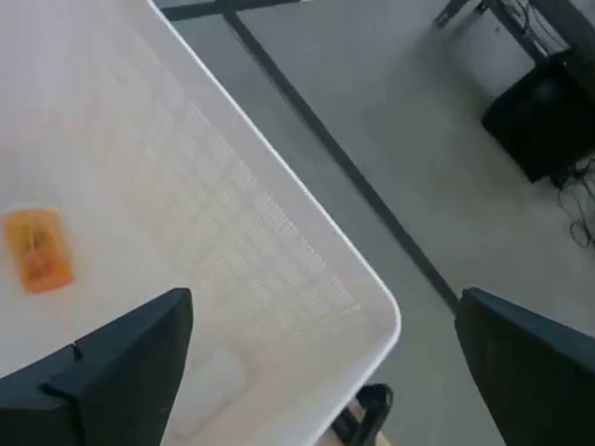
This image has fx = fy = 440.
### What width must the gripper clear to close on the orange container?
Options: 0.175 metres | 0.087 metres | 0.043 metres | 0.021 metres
0.043 metres

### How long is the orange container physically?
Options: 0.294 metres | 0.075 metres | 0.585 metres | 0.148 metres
0.075 metres

